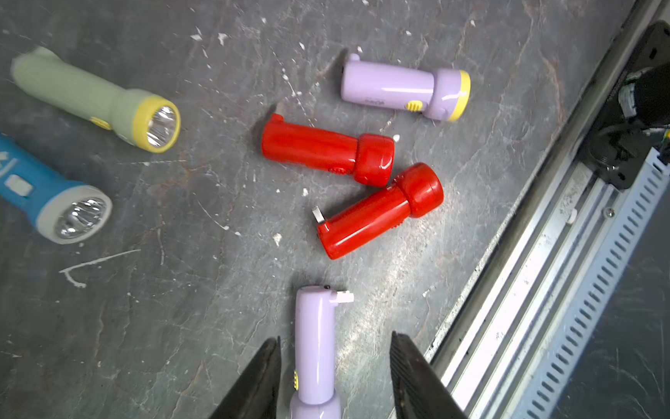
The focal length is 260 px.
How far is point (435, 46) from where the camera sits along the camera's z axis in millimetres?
287

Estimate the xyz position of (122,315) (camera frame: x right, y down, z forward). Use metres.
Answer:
(-0.196, 0.092, 0.241)

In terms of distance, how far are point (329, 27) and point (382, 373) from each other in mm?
342

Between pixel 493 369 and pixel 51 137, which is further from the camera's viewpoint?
pixel 493 369

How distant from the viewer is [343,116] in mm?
272

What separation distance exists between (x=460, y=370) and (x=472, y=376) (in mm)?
15

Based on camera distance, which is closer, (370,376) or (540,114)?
(370,376)

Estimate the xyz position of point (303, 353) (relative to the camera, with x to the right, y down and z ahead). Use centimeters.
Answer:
(-2.8, 11.8, 22.9)

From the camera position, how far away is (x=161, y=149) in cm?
24.0

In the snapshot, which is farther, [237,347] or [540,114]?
[540,114]

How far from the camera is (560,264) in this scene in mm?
295

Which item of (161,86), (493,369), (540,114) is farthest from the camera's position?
(540,114)

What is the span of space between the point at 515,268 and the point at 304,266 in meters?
0.235

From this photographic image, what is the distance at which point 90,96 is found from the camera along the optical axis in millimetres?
213

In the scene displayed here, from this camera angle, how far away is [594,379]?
0.954ft

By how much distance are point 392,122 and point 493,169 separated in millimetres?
125

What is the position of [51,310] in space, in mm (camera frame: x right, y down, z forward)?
(-255, 85, 235)

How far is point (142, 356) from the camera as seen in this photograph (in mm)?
241

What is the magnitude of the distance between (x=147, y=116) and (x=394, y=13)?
26.6cm

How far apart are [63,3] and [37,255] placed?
8.78 inches

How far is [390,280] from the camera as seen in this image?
270mm

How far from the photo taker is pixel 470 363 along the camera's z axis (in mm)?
276

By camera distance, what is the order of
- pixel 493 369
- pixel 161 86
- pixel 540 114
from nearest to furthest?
pixel 161 86 → pixel 493 369 → pixel 540 114
